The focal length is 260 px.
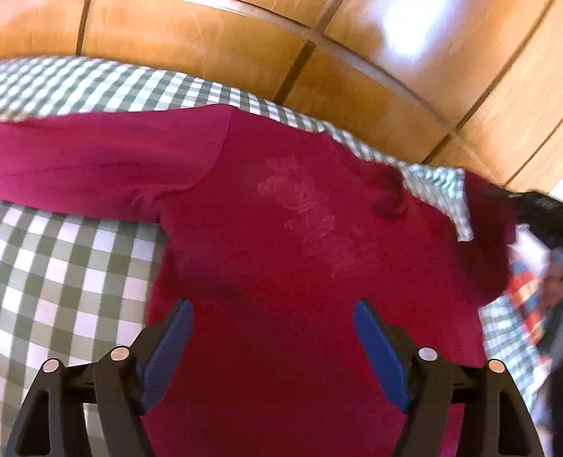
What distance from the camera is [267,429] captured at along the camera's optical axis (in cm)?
10.5

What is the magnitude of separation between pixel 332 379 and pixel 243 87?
438mm

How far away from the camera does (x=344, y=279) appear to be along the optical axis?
19.7 centimetres

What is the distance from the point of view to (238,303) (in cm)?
14.4

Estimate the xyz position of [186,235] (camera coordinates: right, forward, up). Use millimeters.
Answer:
(-57, 151, -4)

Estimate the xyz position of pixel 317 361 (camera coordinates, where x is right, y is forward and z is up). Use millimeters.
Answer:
(23, 143, -80)

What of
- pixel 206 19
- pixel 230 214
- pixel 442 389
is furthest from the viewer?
pixel 206 19

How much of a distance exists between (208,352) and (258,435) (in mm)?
52

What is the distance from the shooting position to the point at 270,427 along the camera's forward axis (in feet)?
0.350

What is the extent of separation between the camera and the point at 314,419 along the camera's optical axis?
119mm

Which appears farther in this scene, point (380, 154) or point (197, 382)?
point (380, 154)

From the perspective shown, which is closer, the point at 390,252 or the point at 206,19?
the point at 390,252

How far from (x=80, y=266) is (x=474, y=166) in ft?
2.783

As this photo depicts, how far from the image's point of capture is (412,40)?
13.41 inches

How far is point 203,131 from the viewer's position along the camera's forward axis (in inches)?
8.35

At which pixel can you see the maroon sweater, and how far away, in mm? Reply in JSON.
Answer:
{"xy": [300, 257], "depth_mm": 188}

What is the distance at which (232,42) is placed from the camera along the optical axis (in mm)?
340

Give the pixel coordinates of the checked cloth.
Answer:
[41,283]

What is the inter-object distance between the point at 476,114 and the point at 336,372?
2.134ft
